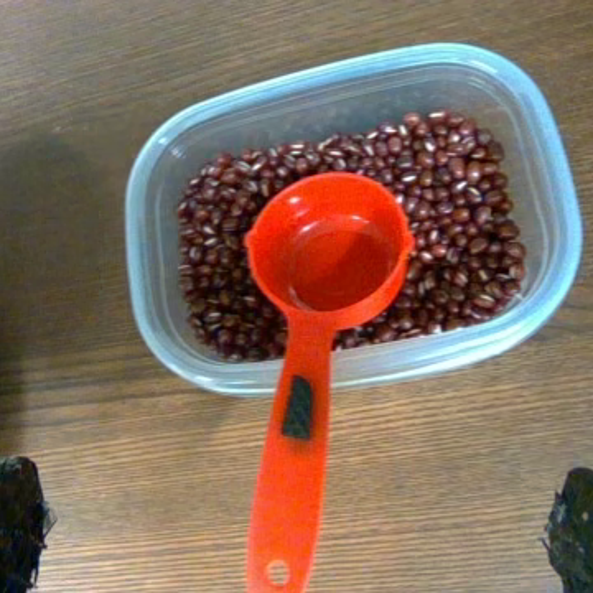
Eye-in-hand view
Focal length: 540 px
- hand move to the bowl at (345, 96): 0.6 inches to the right, 2.2 inches up, 5.9 inches forward
- the scoop along-axis offset from fingertips: 5.1 inches
- side offset from the fingertips to the scoop: 0.4 inches to the right
